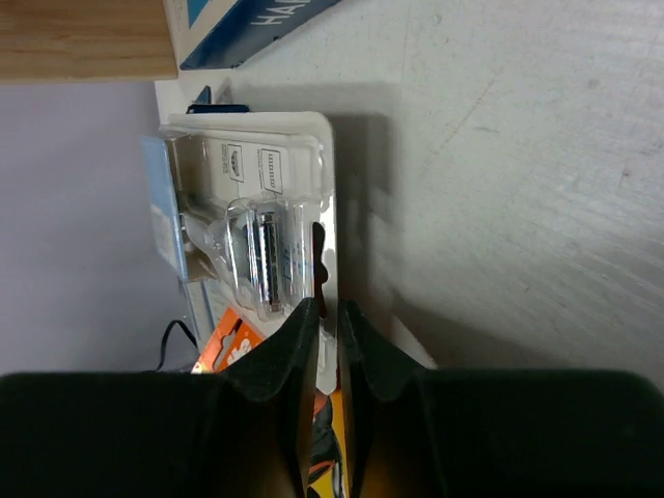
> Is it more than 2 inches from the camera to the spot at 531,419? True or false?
false
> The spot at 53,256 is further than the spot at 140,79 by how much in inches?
9.8 inches
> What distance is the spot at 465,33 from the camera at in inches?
4.0 inches
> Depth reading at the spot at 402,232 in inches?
5.5 inches
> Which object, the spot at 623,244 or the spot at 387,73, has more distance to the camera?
the spot at 387,73
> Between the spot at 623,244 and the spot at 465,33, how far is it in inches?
2.4 inches
